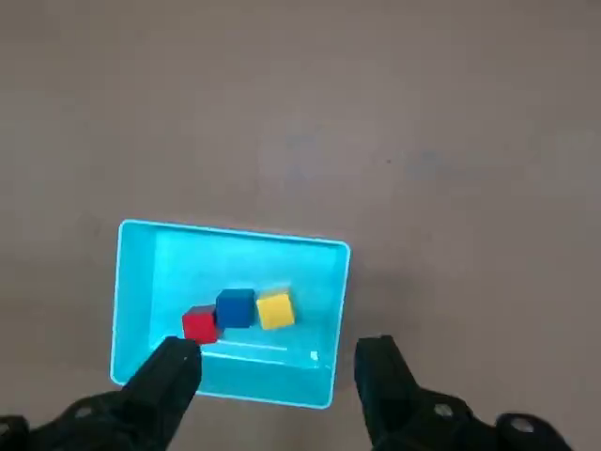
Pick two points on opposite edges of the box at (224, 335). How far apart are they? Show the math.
True span ≈ 25.0 cm
Edge pixels: (218, 397), (236, 231)
Span in the image = √((236 - 218)² + (397 - 231)²) = 167 px
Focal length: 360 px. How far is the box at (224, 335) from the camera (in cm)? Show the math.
Distance from the camera = focal length × true span / span in the image = 360 × 25.0 / 167 = 53.9 cm
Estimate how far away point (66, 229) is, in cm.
60.1
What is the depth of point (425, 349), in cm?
60.1
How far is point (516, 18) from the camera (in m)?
0.550
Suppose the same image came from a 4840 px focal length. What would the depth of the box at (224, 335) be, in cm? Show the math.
Distance from the camera = focal length × true span / span in the image = 4840 × 25.0 / 167 = 724.6 cm
